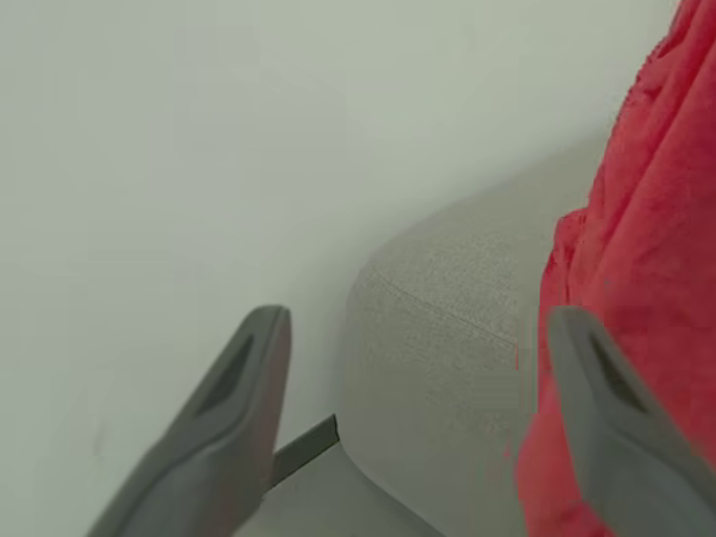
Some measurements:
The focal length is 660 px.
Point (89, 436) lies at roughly 59.3 cm from the camera.
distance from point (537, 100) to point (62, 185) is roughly 60.3 cm
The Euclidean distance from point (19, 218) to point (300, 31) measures 27.0 cm.
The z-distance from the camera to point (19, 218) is 48.5 cm.
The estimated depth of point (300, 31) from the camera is 57.4 cm.
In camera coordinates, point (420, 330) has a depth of 53.4 cm.
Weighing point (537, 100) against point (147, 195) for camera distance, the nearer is point (147, 195).
